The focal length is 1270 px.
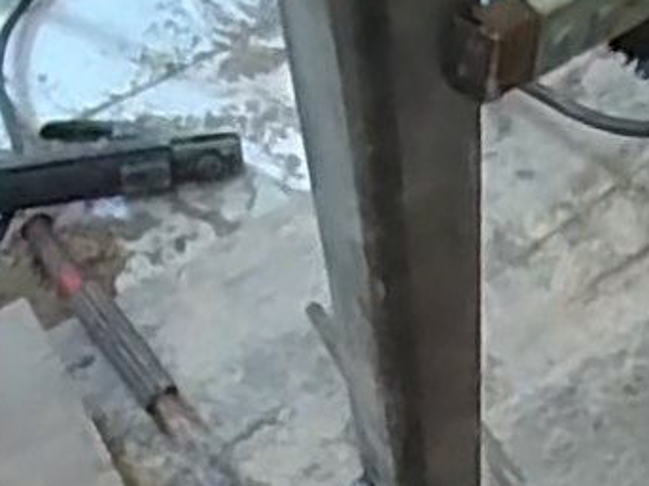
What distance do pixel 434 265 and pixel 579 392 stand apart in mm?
201

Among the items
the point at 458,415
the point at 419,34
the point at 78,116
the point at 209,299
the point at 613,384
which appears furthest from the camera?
the point at 78,116

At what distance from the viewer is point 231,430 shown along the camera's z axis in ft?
2.210

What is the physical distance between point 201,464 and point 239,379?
2.17 inches

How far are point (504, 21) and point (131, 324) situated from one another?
1.604ft

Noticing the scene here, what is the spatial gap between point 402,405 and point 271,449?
30.1 centimetres

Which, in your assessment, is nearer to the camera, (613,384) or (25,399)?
(613,384)

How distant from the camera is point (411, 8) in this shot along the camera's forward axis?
24.7 centimetres

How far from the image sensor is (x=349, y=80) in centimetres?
25.6

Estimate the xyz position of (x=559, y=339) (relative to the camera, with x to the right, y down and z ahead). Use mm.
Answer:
(127, 52, 687)

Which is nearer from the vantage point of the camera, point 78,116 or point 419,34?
point 419,34

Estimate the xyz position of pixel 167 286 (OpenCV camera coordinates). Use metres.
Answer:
(-0.091, 0.025, 0.738)

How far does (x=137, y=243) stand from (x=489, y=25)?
53.1 centimetres

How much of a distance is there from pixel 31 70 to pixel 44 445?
0.983 feet

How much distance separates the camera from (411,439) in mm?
400

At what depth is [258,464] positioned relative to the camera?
0.663 meters

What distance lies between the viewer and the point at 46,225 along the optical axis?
2.463ft

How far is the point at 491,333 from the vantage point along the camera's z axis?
68.0 centimetres

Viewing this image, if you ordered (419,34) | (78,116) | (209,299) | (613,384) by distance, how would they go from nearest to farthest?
(419,34) → (613,384) → (209,299) → (78,116)

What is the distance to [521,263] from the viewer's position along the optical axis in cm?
70.8

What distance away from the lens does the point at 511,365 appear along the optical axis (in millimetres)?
681

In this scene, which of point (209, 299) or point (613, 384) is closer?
point (613, 384)

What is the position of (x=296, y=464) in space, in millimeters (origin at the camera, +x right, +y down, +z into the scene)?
(-14, 114, 665)
